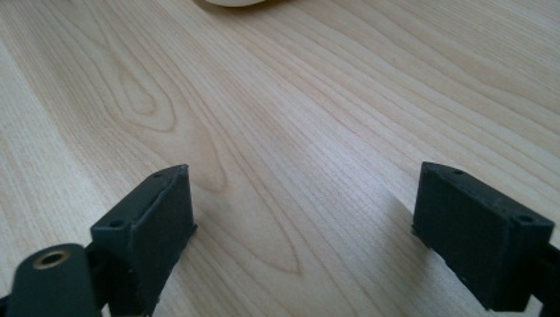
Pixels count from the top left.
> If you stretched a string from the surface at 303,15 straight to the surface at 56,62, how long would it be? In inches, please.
5.1 inches
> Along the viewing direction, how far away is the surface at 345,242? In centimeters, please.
9.9 centimeters
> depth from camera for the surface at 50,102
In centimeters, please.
12.9 centimeters
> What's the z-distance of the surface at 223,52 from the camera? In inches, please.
5.7 inches
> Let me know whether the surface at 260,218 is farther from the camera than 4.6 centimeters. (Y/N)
Y
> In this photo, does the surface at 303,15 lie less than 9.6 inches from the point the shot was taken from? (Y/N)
Y
